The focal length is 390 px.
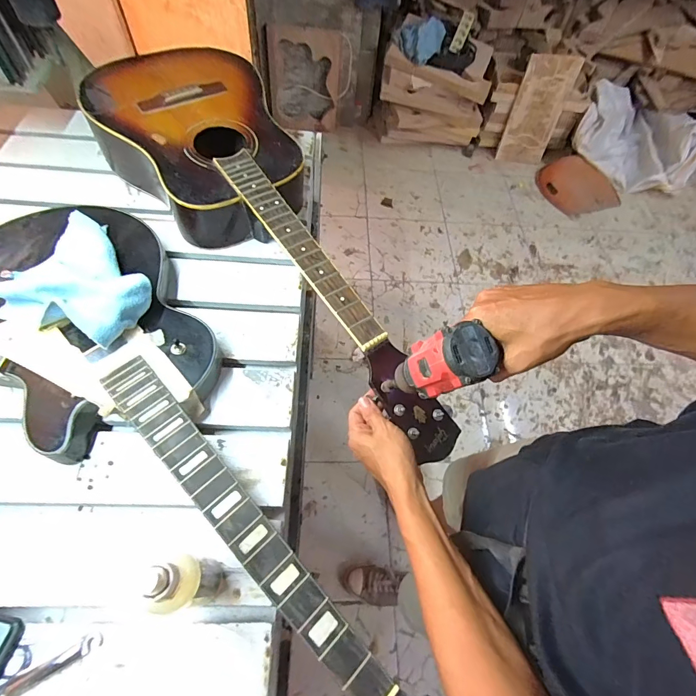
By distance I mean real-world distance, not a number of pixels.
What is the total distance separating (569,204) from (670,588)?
2242 millimetres

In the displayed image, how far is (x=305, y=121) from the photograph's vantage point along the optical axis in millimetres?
2126

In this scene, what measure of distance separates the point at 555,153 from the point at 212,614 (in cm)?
256.9

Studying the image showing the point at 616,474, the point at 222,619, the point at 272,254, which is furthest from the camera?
the point at 272,254

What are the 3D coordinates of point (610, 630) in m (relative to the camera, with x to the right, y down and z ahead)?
(0.170, 0.184, 0.251)

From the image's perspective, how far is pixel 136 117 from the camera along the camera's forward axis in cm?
65.2

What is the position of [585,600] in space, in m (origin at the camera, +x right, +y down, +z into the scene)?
(0.172, 0.183, 0.280)

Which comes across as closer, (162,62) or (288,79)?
(162,62)

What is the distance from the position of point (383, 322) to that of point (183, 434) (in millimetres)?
1204

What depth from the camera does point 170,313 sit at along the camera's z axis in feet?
1.814

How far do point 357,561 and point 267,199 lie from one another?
102.8cm

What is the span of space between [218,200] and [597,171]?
217.6 cm

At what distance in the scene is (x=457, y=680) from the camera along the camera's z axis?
29.5 centimetres

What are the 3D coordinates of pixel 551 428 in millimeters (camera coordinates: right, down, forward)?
(756, 301, 1440)

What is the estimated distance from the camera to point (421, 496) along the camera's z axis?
0.424 meters

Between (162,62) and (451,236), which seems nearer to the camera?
(162,62)

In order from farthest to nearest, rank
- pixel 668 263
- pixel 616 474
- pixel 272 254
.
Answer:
pixel 668 263
pixel 272 254
pixel 616 474

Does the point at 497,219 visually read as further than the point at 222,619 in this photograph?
Yes

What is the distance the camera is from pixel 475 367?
0.344 metres

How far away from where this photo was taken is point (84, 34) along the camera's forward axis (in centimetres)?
175.3

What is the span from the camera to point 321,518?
119.5cm

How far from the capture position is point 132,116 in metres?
0.652

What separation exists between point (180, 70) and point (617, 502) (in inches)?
36.20
